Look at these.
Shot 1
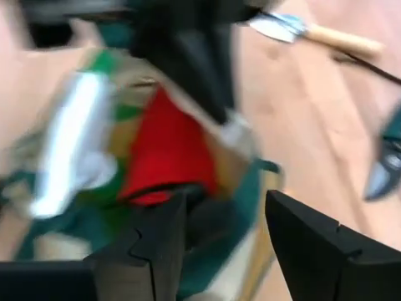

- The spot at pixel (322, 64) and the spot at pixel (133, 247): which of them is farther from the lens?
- the spot at pixel (322, 64)
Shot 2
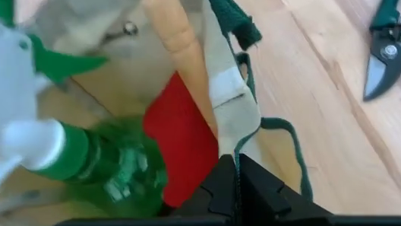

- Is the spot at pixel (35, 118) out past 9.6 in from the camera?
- nope
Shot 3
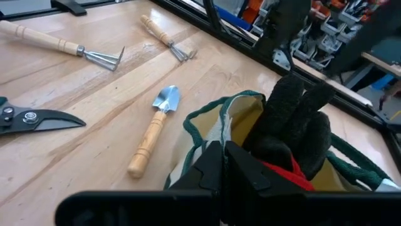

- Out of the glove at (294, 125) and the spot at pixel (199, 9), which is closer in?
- the glove at (294, 125)
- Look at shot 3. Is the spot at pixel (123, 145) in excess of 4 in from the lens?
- yep
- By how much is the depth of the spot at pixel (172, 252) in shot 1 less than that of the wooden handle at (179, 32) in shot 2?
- 1.4 in
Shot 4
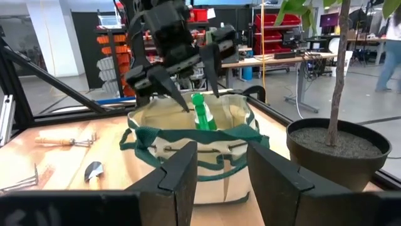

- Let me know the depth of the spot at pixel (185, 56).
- 12.7 in
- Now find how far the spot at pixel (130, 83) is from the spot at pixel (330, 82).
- 174.9 in
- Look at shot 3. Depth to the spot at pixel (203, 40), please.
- 19.8 in
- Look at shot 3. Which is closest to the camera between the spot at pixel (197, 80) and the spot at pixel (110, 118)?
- the spot at pixel (110, 118)
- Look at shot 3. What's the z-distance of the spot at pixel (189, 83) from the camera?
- 14.1 in
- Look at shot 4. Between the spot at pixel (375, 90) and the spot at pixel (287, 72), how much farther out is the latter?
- 69.0 in
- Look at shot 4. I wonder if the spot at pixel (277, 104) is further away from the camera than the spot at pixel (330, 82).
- nope
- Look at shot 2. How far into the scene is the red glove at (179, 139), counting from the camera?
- 5.5 in
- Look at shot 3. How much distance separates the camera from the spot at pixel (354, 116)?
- 19.8 in
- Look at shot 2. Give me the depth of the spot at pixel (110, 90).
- 7.0 in
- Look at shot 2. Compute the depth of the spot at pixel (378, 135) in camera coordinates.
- 7.8 in
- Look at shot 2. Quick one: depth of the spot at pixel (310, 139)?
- 8.2 in
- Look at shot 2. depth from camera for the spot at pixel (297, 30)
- 9.9 in
